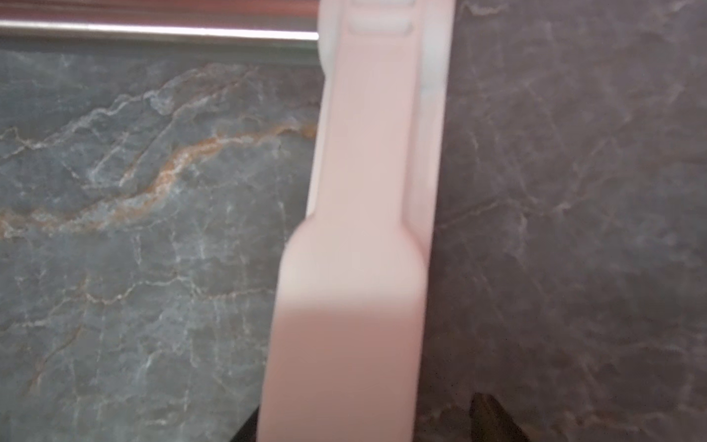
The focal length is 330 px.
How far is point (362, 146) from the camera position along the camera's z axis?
0.238 ft

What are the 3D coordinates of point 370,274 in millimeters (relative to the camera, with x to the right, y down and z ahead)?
(4, 10, 68)

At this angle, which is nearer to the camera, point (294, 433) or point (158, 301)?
point (294, 433)

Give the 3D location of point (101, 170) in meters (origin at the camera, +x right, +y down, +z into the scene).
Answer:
(-0.096, -0.018, 0.135)

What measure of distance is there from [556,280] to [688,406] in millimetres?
49

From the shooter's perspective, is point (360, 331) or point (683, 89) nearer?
point (360, 331)

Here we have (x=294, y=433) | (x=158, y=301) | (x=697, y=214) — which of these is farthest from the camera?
(x=158, y=301)

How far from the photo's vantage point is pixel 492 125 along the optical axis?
110 millimetres

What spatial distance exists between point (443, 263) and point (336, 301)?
52 mm

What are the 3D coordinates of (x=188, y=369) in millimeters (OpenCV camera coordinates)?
(-57, 48, 119)

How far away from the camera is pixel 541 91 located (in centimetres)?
10.8

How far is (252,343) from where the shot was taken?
11.6 cm

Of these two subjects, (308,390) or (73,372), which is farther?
(73,372)

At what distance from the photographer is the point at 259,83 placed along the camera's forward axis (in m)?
0.127

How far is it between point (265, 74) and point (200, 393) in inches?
4.27

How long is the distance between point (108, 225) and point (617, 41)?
0.190m

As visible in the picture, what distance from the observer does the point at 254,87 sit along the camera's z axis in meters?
0.128

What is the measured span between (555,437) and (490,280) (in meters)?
0.047

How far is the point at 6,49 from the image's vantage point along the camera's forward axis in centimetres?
14.8

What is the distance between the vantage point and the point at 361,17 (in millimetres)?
77

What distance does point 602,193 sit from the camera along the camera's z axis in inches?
4.00

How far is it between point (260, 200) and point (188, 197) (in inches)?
1.09

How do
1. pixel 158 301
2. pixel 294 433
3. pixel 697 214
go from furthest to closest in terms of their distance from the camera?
pixel 158 301 > pixel 697 214 > pixel 294 433
